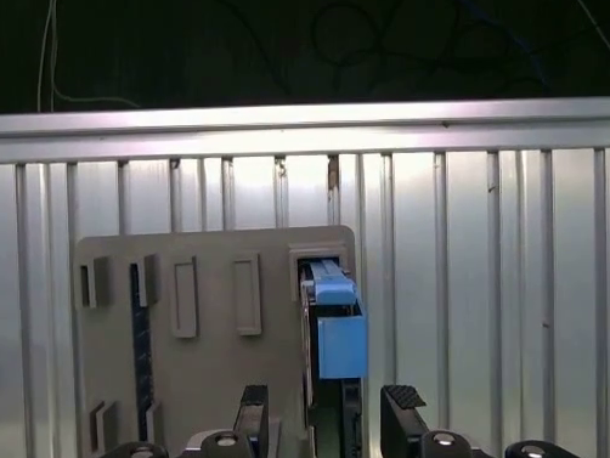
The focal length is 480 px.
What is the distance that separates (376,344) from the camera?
0.368 m

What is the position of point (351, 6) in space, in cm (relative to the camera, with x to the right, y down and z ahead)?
(11.6, -55.0, 117.7)

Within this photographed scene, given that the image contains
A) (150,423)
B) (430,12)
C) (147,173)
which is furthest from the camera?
(430,12)

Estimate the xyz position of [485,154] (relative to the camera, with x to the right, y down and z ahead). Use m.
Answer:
(0.136, -0.056, 0.364)

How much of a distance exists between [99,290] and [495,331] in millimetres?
295

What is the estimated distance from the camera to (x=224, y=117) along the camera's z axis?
14.19 inches

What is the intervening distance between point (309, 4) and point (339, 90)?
228 millimetres

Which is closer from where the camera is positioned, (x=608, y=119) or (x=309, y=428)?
(x=309, y=428)

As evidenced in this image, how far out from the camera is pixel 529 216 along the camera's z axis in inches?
14.38

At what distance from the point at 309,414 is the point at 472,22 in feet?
3.955

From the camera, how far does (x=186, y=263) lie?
0.346 metres

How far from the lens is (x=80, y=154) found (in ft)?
1.187

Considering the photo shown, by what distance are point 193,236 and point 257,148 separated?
0.081 metres

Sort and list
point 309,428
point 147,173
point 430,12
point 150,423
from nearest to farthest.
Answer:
point 309,428 < point 150,423 < point 147,173 < point 430,12

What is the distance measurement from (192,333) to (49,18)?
118.6cm

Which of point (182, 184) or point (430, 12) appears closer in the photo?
point (182, 184)

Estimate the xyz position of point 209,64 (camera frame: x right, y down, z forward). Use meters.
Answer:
(-0.238, -0.409, 1.186)

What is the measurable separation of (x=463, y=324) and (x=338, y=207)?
5.13 inches

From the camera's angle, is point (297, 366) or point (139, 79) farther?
point (139, 79)

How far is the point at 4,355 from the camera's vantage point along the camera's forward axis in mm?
368

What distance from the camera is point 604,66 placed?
1.181 metres

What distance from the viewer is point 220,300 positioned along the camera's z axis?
0.356 meters

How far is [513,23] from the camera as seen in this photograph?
1.178 metres
